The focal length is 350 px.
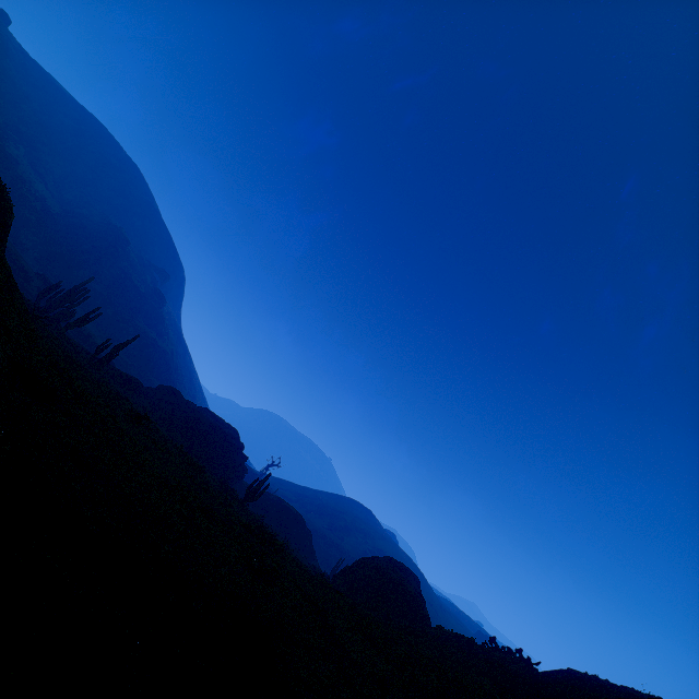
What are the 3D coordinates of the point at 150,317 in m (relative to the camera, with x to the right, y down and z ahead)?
(-42.99, -6.95, 75.38)

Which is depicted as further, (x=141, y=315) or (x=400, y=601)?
(x=141, y=315)

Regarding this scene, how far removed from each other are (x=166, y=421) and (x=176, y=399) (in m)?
5.64

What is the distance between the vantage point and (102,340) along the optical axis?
188 feet

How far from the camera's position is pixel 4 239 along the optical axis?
10.4 meters

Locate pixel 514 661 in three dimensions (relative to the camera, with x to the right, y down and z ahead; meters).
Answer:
(6.37, 12.01, 13.46)

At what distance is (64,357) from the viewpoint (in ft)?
47.2

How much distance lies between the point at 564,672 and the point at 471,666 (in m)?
3.29

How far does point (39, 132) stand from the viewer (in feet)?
243

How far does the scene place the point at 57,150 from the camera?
255 ft

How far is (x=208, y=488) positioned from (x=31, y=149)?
300ft

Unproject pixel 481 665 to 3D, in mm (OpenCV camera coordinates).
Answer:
(4719, 11337, 12531)

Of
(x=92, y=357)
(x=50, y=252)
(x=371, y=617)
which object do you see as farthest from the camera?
(x=50, y=252)

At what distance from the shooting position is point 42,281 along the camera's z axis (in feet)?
151

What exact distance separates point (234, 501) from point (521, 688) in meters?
12.2

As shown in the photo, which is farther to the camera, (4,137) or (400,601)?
(4,137)

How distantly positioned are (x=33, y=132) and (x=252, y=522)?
314 feet

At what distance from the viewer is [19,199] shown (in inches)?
2259

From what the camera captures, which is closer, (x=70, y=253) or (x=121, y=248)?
(x=70, y=253)

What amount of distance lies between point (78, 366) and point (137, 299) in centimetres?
6614

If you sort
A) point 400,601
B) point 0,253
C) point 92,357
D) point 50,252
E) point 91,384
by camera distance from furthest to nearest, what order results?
point 50,252
point 92,357
point 400,601
point 91,384
point 0,253

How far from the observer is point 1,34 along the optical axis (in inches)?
2923

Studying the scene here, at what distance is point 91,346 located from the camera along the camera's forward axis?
45375 mm
